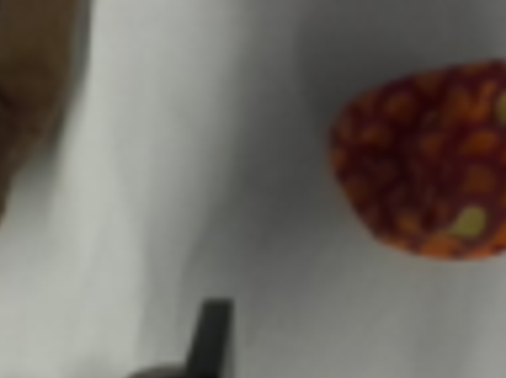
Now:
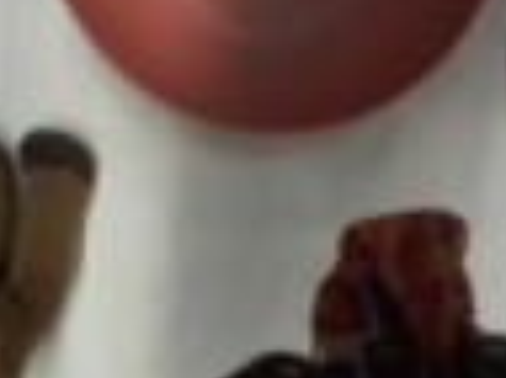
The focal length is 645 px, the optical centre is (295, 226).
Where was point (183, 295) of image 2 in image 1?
[217, 115]
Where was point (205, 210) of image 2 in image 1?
out of view
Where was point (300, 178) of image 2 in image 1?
out of view
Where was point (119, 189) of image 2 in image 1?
out of view
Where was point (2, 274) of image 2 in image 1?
out of view
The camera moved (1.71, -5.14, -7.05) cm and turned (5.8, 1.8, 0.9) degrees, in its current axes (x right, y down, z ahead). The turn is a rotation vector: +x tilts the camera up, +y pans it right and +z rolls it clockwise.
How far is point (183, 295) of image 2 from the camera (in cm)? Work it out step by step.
In image 1: (217, 115)
Lens distortion: small
With the camera's turn undone = (217, 115) rotated by (-5.8, -1.8, -0.9) degrees = (196, 182)
Parallax in y = 182 - 295 = -113 px
Pixels from centre = 182 - 226 = -44 px
Depth = (focal length * move down - pixels from centre * move ahead) / parallax = (645 * (-5.14) - (-44) * (-7.05)) / (-113) = (-3315.3 - 310.2) / (-113) = -3625.5 / (-113) = 32.1 cm
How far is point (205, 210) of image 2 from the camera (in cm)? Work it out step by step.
In image 1: out of view, so can't triangulate
Estimated depth ≈ 31.4 cm
